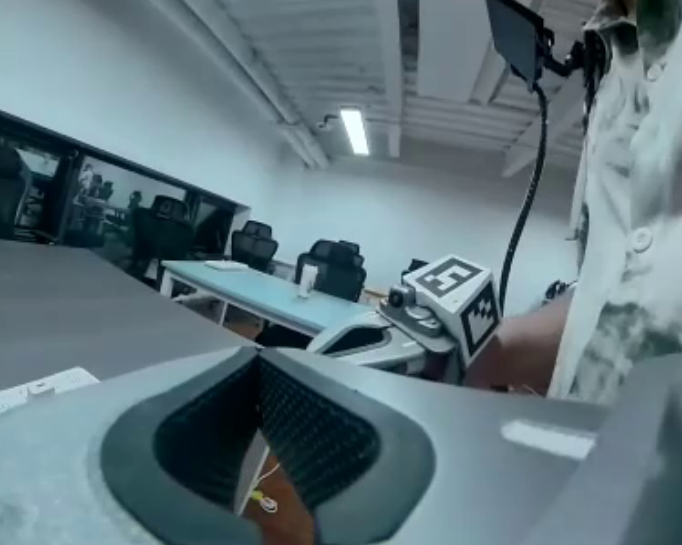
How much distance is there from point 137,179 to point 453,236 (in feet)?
13.726

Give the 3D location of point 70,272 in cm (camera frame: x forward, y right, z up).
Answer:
(66.0, -91.5, -4.7)

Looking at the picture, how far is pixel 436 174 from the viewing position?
13.671 feet

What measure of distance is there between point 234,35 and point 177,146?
1.203 m

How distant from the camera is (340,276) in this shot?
2.051 metres

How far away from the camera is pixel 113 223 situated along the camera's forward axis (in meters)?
1.877

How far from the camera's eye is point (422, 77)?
204.9 cm

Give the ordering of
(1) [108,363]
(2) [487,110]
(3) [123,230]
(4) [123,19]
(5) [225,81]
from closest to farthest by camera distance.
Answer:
(1) [108,363] < (4) [123,19] < (3) [123,230] < (5) [225,81] < (2) [487,110]

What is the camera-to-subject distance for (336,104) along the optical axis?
3324mm

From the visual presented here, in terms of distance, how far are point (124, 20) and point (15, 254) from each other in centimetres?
197.4

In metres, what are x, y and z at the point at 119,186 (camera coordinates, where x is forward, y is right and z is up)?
(1.796, -1.911, 0.707)

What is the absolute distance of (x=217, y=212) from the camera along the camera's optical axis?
3.507 m

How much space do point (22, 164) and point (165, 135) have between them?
1.283 meters

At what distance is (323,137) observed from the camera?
13.811 ft

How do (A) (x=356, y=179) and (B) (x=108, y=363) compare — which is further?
(A) (x=356, y=179)

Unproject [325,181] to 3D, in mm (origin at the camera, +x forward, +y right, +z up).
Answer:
(4393, -210, 1483)

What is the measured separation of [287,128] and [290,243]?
1.935 meters

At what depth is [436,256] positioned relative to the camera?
4.226 m

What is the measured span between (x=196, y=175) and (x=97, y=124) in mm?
1270

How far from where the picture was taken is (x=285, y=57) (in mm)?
2361

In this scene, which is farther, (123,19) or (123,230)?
(123,230)

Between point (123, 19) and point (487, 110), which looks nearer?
point (123, 19)

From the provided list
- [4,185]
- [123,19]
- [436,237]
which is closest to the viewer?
[4,185]
